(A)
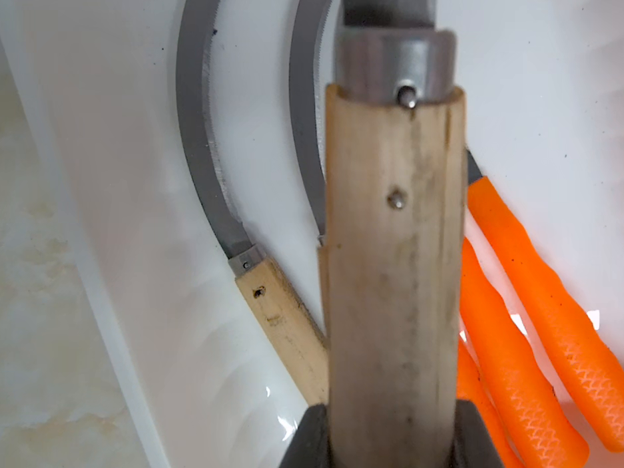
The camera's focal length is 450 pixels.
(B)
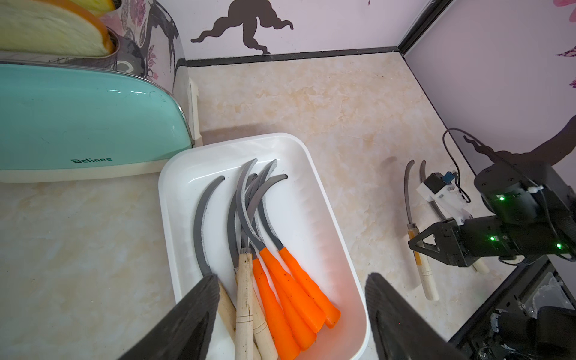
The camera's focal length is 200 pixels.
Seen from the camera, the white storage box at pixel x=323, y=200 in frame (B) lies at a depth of 14 inches.
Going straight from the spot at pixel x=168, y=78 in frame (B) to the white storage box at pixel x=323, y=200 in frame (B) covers 11 inches.
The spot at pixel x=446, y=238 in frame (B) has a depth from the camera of 13 inches.
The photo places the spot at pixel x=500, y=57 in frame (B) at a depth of 22 inches.
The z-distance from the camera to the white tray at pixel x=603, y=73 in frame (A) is 7 inches.
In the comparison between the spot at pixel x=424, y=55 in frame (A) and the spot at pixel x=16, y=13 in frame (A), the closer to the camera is the spot at pixel x=424, y=55 in frame (A).
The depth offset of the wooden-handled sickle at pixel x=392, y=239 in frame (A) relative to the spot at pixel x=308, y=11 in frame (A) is -6 inches.
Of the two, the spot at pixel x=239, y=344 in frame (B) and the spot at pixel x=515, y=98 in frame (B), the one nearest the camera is the spot at pixel x=239, y=344 in frame (B).
